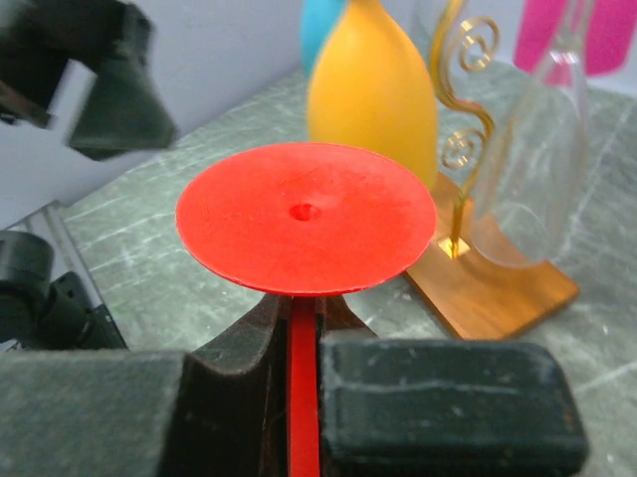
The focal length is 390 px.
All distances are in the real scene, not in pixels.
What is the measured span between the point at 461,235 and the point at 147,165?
529 millimetres

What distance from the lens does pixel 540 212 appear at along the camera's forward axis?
22.2 centimetres

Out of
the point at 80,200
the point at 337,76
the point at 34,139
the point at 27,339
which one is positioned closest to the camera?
the point at 337,76

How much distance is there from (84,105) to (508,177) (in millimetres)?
241

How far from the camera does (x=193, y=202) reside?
11.5 cm

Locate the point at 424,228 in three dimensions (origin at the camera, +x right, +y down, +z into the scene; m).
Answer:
(0.027, -0.002, 0.108)

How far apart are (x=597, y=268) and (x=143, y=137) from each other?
1.369 feet

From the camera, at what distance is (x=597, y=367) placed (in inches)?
12.89

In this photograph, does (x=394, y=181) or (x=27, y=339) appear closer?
(x=394, y=181)

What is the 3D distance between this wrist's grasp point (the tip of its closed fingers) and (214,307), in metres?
0.327

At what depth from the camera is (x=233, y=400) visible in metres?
0.046

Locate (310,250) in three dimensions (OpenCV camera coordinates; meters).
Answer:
(-0.004, 0.004, 0.101)

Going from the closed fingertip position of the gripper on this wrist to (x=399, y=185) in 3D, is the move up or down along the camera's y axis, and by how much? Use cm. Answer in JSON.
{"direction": "up", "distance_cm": 3.3}

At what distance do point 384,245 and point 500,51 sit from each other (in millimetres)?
719

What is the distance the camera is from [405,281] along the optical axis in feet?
1.372

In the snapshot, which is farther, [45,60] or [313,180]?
[45,60]

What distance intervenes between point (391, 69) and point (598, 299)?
316 millimetres

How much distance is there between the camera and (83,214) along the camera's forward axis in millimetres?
613

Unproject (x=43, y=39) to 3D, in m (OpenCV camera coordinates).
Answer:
(-0.154, -0.107, 0.211)

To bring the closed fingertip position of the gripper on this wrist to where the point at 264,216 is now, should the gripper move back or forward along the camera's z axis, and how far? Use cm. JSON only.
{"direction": "back", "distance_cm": 3.7}

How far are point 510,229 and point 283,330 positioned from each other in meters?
0.188

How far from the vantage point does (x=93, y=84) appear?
0.222 meters

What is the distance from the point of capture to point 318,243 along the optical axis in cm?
10.3

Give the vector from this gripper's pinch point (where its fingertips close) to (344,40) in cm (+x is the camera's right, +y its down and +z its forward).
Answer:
(1.2, -11.3, 4.3)

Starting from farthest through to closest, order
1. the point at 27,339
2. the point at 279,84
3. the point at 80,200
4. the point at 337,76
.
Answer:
the point at 279,84
the point at 80,200
the point at 27,339
the point at 337,76

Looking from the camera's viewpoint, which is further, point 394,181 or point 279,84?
point 279,84

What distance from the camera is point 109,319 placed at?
46.2 centimetres
